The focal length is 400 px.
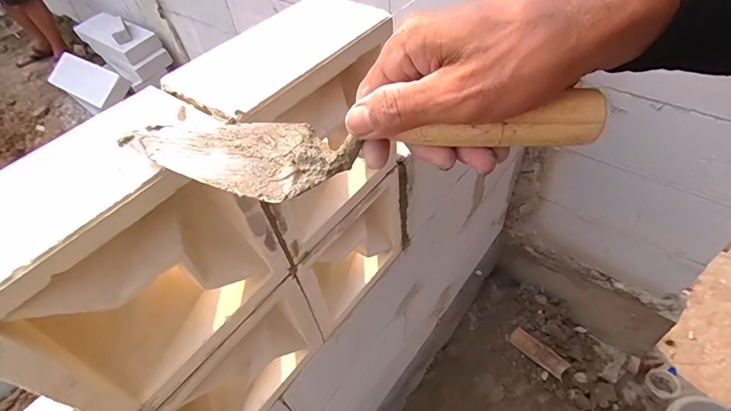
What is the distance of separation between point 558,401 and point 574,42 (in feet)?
4.542

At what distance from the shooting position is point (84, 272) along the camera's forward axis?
267mm

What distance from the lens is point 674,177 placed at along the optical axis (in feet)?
2.979

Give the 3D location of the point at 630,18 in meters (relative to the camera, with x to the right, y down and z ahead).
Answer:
(0.120, -0.084, 0.180)

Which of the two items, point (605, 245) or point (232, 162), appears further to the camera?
point (605, 245)

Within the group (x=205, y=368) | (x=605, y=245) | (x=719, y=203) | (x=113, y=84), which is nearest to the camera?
(x=205, y=368)

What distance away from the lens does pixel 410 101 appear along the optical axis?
20.4 centimetres

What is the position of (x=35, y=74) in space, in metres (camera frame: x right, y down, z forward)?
(-1.737, -0.686, 2.098)

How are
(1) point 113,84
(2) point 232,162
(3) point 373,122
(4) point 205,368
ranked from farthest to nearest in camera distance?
(1) point 113,84 > (4) point 205,368 > (2) point 232,162 > (3) point 373,122

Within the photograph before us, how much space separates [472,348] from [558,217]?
0.495 metres

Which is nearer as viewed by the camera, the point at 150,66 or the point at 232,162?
the point at 232,162

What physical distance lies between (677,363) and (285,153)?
5.359 ft

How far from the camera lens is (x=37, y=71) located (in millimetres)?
2113

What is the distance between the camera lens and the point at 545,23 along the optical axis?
0.181m

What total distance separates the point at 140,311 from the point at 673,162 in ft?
3.445

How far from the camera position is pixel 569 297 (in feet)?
4.393

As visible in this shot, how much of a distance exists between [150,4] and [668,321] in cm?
222.0

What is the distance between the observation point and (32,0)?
72.82 inches

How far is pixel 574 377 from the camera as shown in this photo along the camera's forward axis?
1284 mm

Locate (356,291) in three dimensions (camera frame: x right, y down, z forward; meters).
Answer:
(-0.014, 0.132, 0.613)

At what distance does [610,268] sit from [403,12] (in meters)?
0.940

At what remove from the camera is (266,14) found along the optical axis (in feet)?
4.465

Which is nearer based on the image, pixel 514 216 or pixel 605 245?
pixel 605 245
